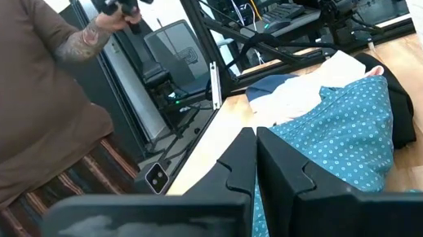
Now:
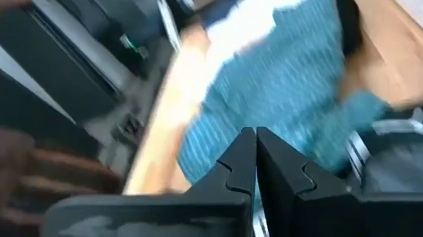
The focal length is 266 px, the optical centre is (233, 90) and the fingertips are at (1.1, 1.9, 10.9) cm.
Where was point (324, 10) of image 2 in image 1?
[375, 96]
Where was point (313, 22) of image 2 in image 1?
[361, 105]
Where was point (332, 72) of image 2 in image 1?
[381, 163]
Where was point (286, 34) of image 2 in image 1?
[332, 112]
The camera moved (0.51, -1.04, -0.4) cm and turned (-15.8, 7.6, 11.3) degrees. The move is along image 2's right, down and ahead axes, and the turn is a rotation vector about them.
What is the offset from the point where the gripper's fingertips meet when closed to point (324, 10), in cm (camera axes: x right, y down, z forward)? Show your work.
Same point in image 1: (375, 96)
Lens distortion: small, but the point shifts too little to triangulate reliably
Estimated depth ≈ 31.1 cm
Right of the camera ≈ 10.7 cm
Down from the camera ≈ -9.5 cm
From the fingertips = (right, down, depth) - fingertips = (10.7, -9.5, 31.1) - (1.1, 1.9, 10.9) = (9.6, -11.4, 20.2) cm
Between the fingers? no
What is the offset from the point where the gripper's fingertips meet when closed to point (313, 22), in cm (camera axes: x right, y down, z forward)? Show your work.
Same point in image 1: (361, 105)
Lens distortion: small, but the point shifts too little to triangulate reliably
Estimated depth ≈ 30.9 cm
Right of the camera = (x - centre x) * depth / focal length = (313 - 233) * 30.9 / 266 = 9.3 cm
Down from the camera = (y - centre y) * depth / focal length = (22 - 90) * 30.9 / 266 = -7.9 cm
From the fingertips = (right, down, depth) - fingertips = (9.3, -7.9, 30.9) - (1.1, 1.9, 10.9) = (8.2, -9.8, 20.0) cm
Between the fingers? no
